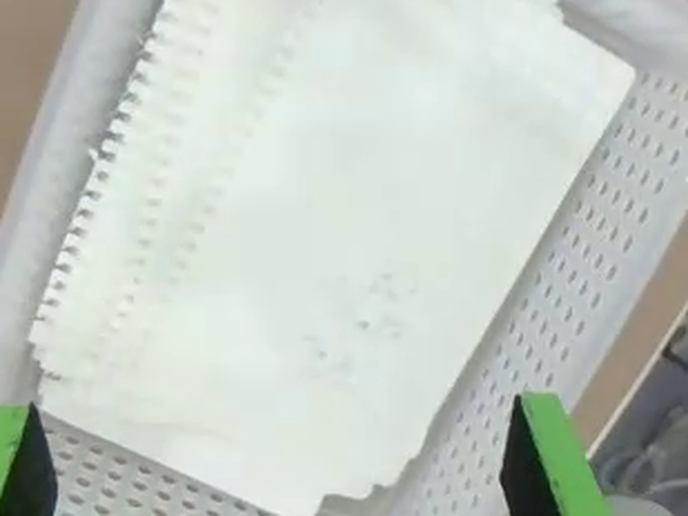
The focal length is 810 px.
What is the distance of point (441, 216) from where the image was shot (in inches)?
13.39

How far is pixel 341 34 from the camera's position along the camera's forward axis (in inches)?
12.24

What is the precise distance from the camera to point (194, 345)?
353 millimetres

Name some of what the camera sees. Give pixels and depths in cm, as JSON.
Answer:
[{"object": "white lattice basket", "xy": [682, 121], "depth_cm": 27.8}]

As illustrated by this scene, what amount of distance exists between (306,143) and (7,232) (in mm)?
126

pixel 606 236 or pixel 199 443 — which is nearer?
pixel 606 236

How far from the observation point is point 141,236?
0.322 metres

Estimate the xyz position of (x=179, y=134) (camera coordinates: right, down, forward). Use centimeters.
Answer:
(-6.3, -4.7, 30.3)

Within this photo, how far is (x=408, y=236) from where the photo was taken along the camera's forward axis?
1.124ft

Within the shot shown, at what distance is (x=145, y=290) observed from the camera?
33.6 centimetres

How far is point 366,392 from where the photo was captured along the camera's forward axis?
364 mm

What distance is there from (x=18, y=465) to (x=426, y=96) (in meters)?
0.243

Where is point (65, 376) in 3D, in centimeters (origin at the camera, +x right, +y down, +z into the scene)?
(-12.2, 5.3, 33.8)

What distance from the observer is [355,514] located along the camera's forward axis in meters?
0.386

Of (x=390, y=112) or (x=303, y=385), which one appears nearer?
(x=390, y=112)

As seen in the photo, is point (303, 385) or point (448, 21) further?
point (303, 385)

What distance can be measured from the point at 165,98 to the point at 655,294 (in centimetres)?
23.5

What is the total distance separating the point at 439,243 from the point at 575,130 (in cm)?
7.5
